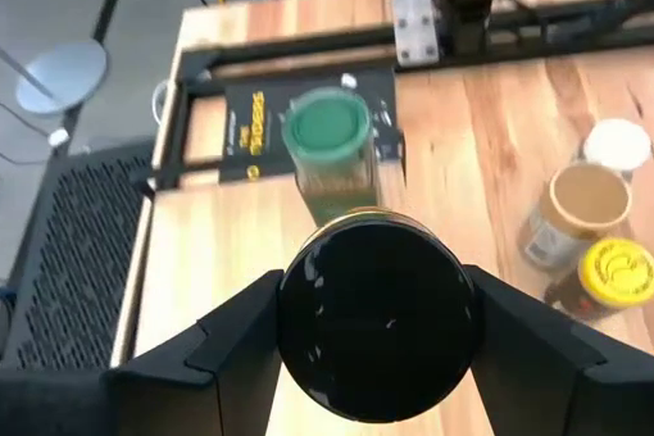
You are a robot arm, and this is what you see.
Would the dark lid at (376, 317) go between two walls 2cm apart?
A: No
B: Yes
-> A
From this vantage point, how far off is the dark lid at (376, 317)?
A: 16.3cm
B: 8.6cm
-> B
